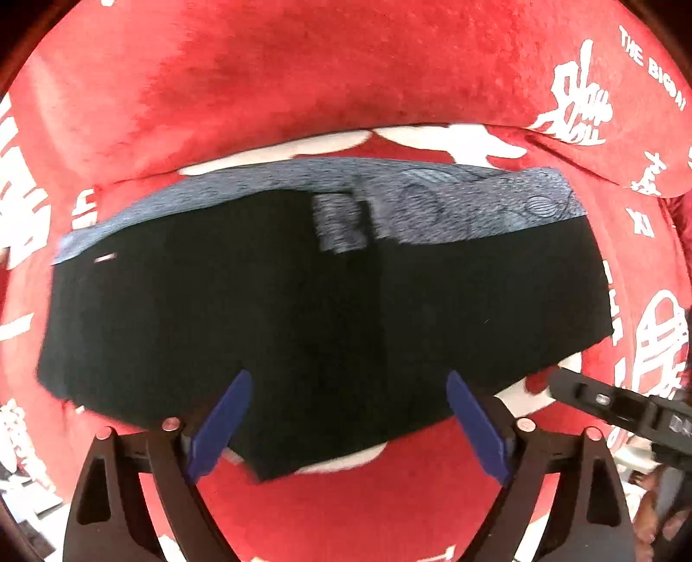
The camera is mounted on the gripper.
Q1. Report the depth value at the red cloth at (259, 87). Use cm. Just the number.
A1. 15.6

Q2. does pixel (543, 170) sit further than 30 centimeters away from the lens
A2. no

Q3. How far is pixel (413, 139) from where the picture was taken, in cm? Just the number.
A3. 21.3

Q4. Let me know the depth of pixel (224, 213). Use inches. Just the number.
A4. 6.6

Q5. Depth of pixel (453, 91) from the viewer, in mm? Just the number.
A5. 162

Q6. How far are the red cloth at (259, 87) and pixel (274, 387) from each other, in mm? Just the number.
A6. 222

